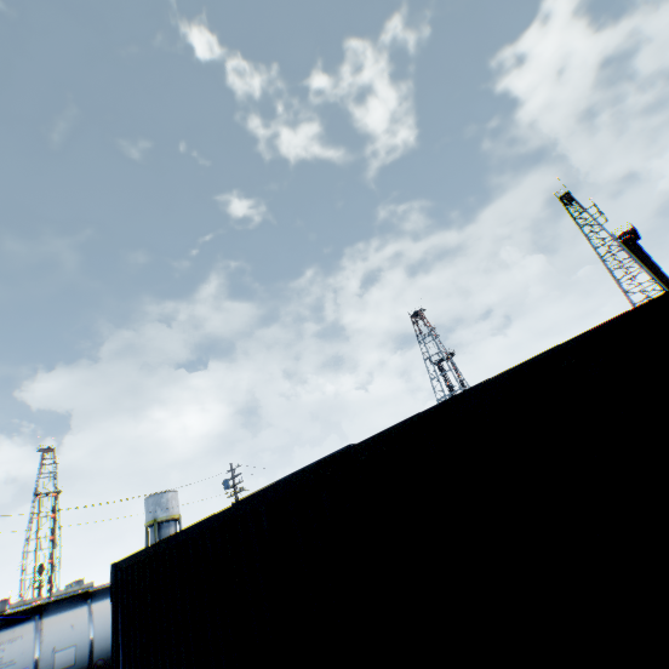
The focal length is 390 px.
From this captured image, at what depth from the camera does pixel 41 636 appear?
1191 centimetres

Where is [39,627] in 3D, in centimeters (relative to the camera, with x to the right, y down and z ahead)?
(-958, 1000, 1204)

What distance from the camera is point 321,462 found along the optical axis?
4.42 meters

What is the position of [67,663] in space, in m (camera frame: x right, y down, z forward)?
(-8.61, 11.08, 11.99)

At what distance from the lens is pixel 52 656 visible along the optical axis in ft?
38.8

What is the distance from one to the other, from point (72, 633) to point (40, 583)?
3441 inches

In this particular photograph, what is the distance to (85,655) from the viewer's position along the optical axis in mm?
12368

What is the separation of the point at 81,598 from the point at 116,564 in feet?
27.6

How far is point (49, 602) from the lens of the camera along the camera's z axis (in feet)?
42.4

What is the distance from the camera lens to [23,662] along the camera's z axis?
37.2ft

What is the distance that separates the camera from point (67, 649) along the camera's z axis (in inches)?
477

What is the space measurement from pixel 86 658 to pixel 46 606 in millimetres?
2177

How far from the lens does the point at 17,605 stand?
6536cm

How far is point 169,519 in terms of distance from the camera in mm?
47293

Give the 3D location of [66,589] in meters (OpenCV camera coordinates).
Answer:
(-51.02, 51.39, 70.69)

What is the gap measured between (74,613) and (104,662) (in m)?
1.89
